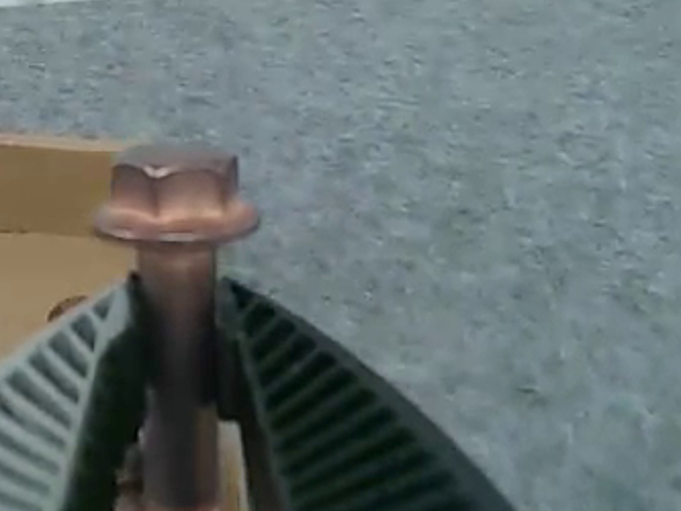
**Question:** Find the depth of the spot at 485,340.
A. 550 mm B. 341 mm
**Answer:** B

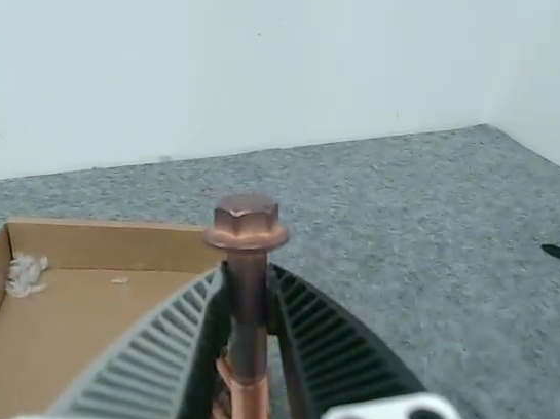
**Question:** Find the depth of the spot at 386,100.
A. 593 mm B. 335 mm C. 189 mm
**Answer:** A

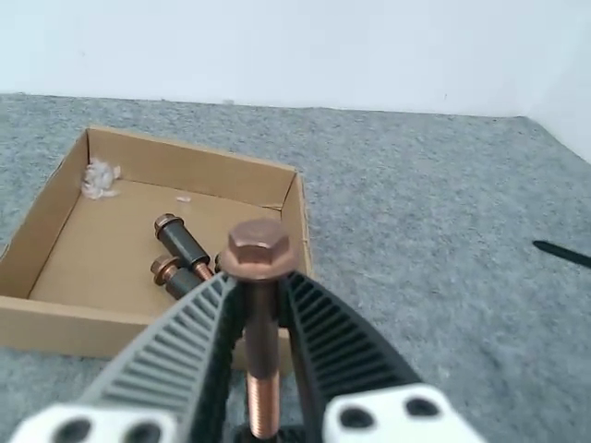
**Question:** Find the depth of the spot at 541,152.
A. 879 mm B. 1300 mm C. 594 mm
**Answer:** C

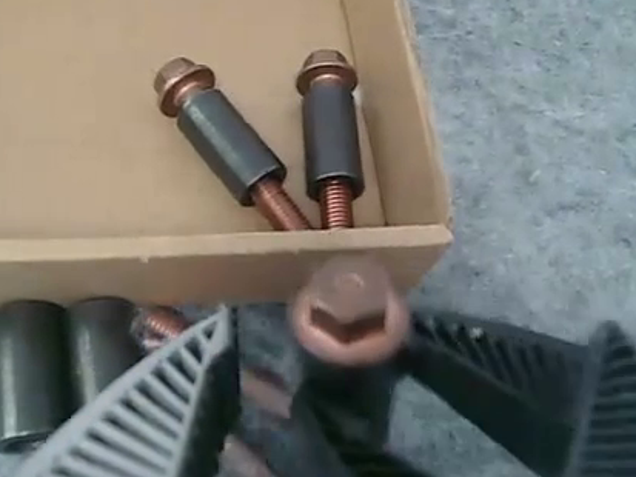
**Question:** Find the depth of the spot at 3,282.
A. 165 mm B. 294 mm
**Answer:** A

